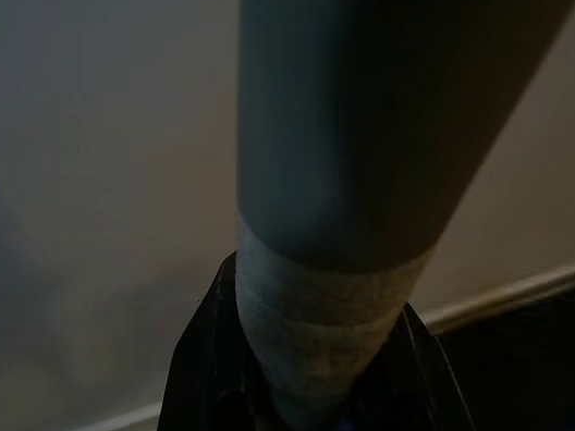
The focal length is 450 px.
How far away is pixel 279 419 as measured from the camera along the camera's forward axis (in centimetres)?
7.4

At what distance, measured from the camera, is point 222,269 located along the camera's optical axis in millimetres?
78

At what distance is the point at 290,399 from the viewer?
70 millimetres

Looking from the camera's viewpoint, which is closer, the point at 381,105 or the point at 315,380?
the point at 381,105

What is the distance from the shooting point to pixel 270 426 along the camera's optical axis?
0.074 m

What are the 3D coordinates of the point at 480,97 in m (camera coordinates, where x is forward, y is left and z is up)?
(0.044, -0.019, 0.012)

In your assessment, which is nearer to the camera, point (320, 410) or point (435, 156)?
point (435, 156)

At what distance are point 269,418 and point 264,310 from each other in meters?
0.024

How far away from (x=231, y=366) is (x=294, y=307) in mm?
16

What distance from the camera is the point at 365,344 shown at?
0.063 metres

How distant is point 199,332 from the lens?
0.070 m

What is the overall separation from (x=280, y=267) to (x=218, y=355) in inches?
0.83

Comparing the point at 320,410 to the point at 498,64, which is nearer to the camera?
the point at 498,64

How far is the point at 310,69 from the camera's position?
4.4 centimetres

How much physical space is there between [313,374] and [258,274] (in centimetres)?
1.9

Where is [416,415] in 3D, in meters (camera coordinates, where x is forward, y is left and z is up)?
(0.064, -0.018, -0.029)

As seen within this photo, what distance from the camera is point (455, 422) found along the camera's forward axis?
6.4cm

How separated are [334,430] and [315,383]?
1.5cm

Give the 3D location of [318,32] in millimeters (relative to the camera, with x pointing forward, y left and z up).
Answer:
(42, -3, 17)

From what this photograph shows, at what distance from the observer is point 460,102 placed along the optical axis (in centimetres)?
4.4
